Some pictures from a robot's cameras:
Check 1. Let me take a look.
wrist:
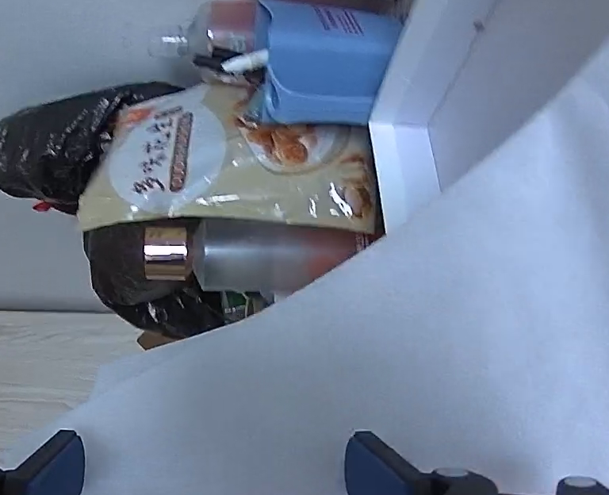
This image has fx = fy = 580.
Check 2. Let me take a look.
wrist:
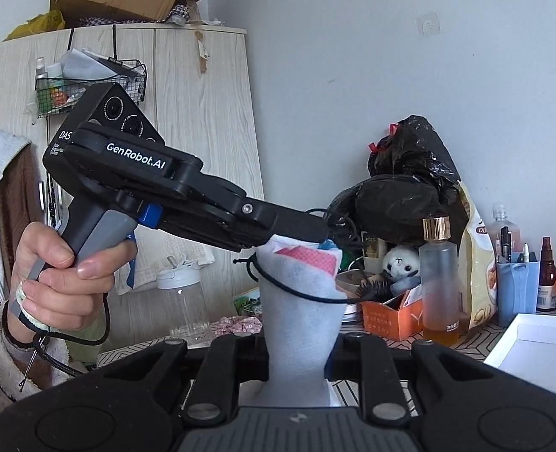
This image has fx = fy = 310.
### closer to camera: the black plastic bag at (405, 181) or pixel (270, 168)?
black plastic bag at (405, 181)

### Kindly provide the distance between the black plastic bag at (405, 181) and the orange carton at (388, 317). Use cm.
23.2

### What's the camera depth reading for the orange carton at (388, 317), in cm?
44.7

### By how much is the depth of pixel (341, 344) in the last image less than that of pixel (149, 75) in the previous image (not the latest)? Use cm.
43.2

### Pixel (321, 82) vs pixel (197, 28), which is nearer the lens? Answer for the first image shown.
pixel (321, 82)

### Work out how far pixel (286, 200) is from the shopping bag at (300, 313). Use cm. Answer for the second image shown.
101.1

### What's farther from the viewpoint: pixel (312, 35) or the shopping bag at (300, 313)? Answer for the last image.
pixel (312, 35)

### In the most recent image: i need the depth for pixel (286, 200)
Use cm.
109.7

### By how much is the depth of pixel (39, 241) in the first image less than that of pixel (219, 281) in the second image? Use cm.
18.0

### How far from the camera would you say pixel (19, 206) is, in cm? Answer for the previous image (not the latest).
77.4

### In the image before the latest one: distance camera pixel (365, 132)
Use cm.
42.4

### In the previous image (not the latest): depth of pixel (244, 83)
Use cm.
44.0

